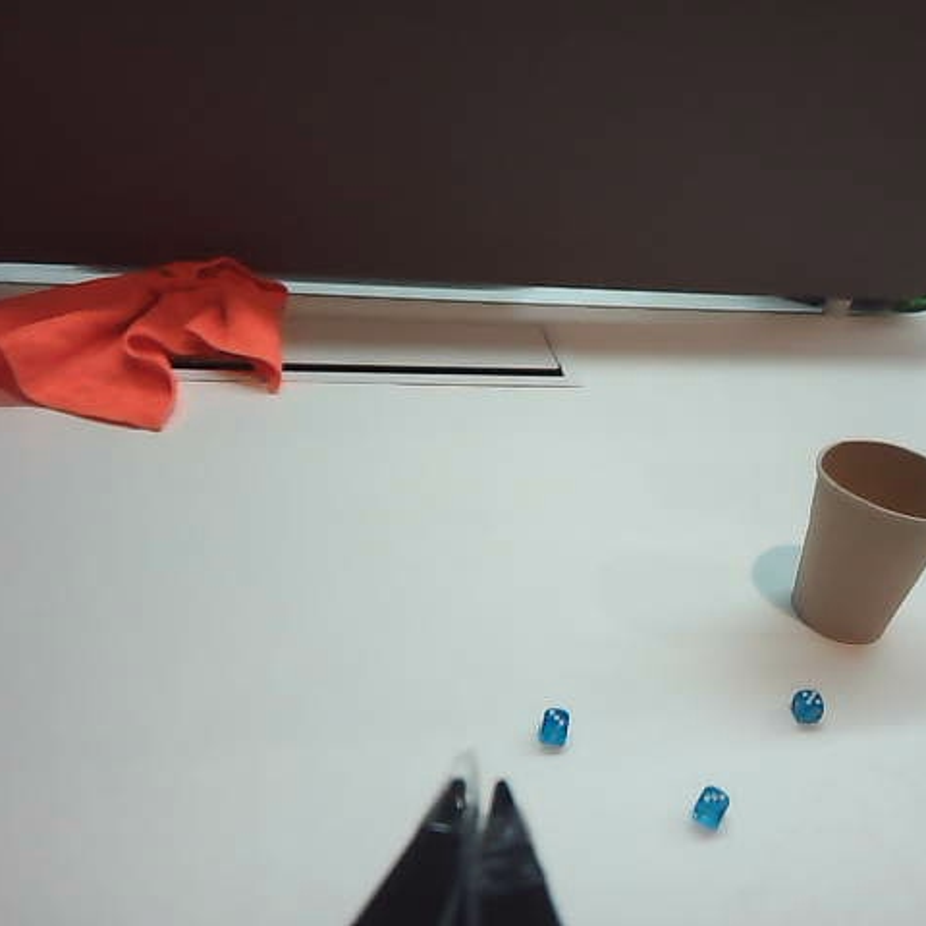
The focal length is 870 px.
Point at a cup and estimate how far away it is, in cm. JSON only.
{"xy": [867, 516], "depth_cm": 43.4}
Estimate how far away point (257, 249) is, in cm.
71.5
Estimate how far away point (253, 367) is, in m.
0.646
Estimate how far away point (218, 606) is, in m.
0.442
